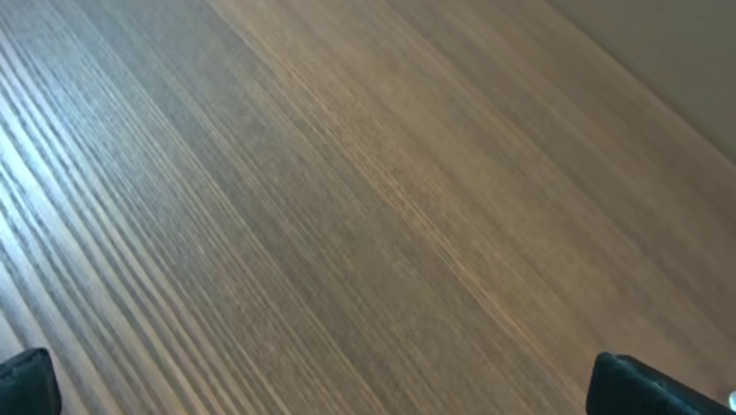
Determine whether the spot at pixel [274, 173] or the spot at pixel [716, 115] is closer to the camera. The spot at pixel [274, 173] sits closer.
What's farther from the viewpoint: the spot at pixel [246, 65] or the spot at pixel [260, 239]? The spot at pixel [246, 65] lies farther out.
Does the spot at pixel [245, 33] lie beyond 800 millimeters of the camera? No.
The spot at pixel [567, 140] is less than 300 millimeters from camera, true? No.
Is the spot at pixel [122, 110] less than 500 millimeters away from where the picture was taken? Yes.
